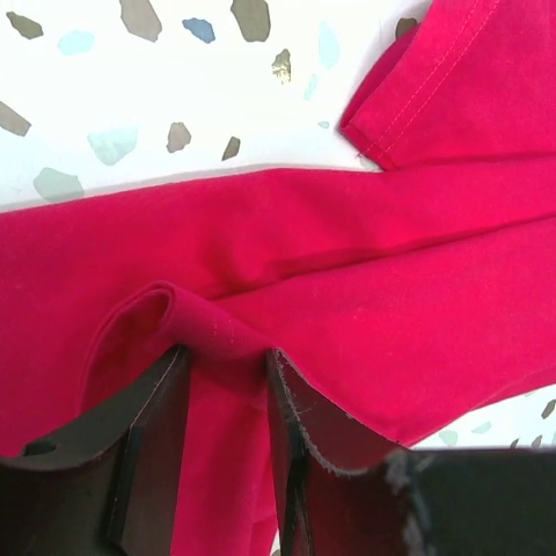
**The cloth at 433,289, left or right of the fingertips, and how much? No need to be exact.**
9 cm to the right or so.

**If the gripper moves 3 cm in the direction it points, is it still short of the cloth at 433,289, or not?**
yes

